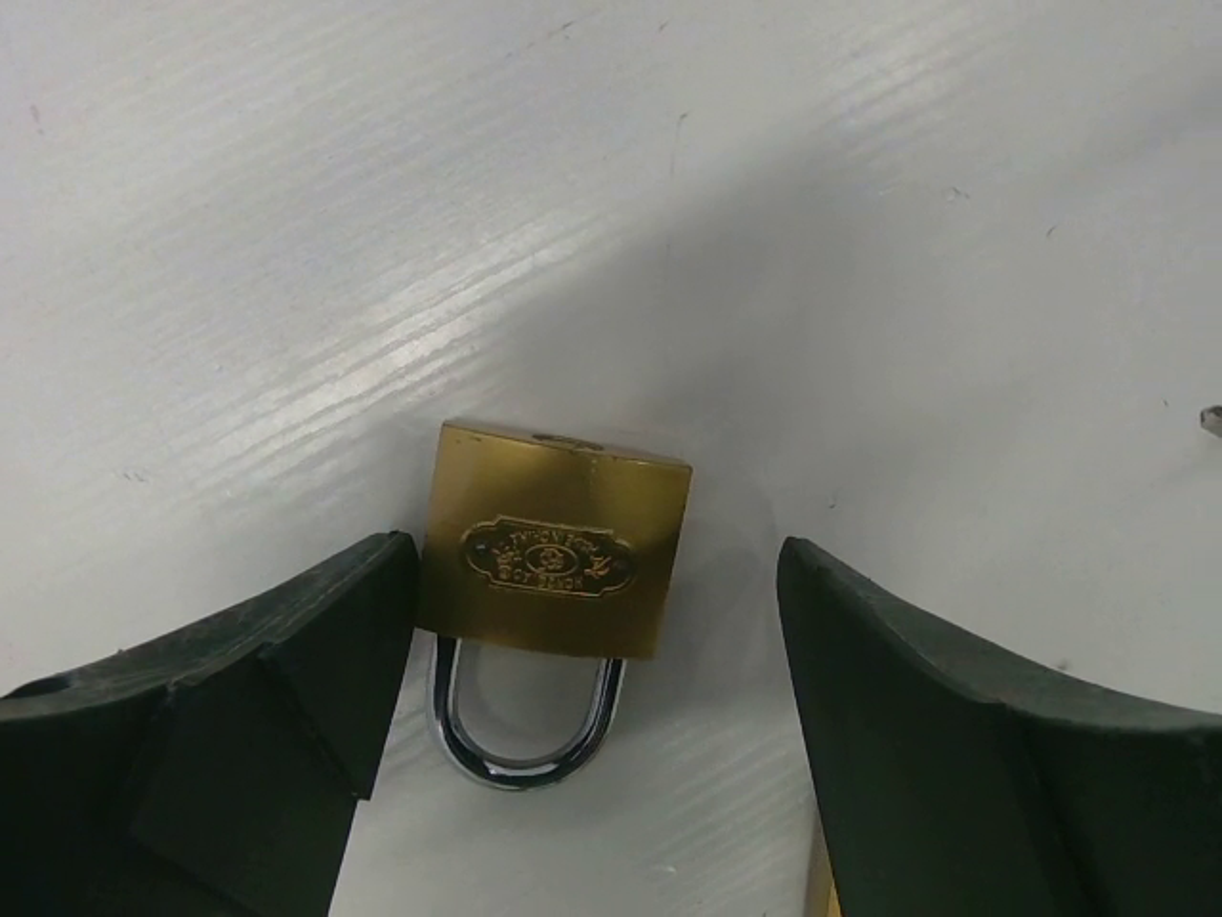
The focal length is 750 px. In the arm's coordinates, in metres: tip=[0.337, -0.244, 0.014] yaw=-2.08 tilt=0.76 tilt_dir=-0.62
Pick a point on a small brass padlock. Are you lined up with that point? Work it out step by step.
Small brass padlock: pixel (554, 530)
Spot straight below the gripper: (596, 547)
Gap right in the picture ~ -0.008 m
Gap up in the picture ~ 0.006 m
Picture right, in the arm's axes = (cos(yaw), sin(yaw)) = (cos(-2.08), sin(-2.08)) = (-0.487, -0.873)
Picture up, in the arm's axes = (-sin(yaw), cos(yaw)) = (0.873, -0.487)
Move = gap right * picture right + gap up * picture up = -0.008 * (-0.487, -0.873) + 0.006 * (0.873, -0.487) = (0.009, 0.004) m
New position = tip + move = (0.337, -0.244) + (0.009, 0.004) = (0.346, -0.240) m
Distance to move = sqrt(0.009**2 + 0.004**2) = 0.010 m
Lined up (within 0.02 m)? 0.010 < 0.02, so yes
